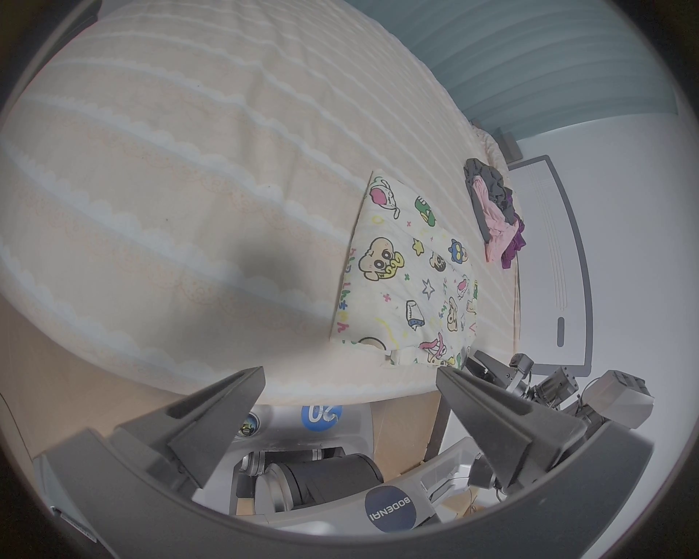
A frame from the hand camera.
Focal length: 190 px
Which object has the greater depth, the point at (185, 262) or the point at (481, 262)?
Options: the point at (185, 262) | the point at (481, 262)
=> the point at (481, 262)
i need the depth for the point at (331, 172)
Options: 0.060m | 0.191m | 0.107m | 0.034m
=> 0.191m
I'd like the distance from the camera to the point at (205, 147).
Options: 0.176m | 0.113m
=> 0.113m
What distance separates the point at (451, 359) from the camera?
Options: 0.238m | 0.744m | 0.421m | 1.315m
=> 0.238m
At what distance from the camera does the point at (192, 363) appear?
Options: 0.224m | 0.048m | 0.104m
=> 0.104m
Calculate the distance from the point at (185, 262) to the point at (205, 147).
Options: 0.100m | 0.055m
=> 0.100m
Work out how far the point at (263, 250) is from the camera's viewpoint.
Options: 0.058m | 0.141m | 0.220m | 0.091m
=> 0.141m
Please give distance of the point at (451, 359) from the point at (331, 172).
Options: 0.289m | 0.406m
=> 0.289m
